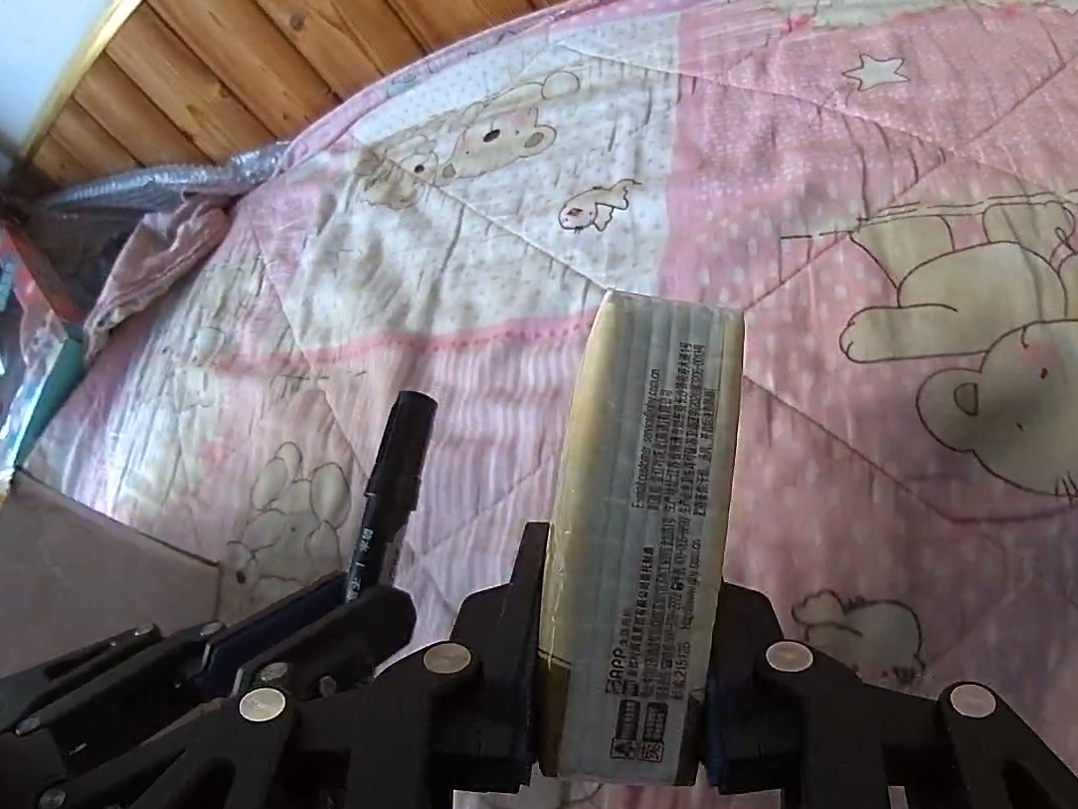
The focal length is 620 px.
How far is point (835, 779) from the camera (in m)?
0.055
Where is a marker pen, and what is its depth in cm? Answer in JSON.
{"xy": [397, 460], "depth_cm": 16.7}
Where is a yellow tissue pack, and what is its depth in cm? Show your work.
Pixel: (651, 480)
Edge pixels: (551, 529), (723, 551)
Span in the image = √((723 - 551)² + (551 - 529)²) = 173 px
Actual span ≈ 2.5 cm
Depth = focal length · actual span / span in the image = 620 · 2.5 / 173 = 9.0 cm
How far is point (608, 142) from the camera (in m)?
0.273
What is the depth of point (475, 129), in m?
0.333
